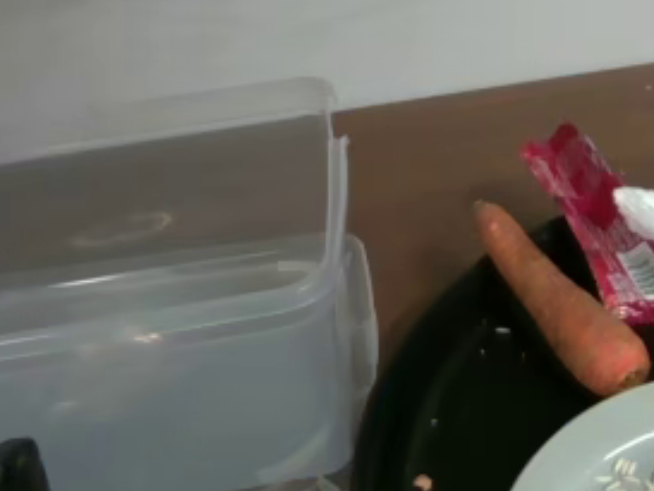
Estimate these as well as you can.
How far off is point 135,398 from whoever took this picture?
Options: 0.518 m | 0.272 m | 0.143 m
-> 0.272 m
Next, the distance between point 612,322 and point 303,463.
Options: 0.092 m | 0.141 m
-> 0.141 m
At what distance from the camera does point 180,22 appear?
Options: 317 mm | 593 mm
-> 593 mm
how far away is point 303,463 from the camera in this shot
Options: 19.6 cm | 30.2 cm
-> 30.2 cm
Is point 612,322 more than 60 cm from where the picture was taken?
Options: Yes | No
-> No
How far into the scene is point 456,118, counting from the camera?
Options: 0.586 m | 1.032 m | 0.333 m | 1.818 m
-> 0.586 m
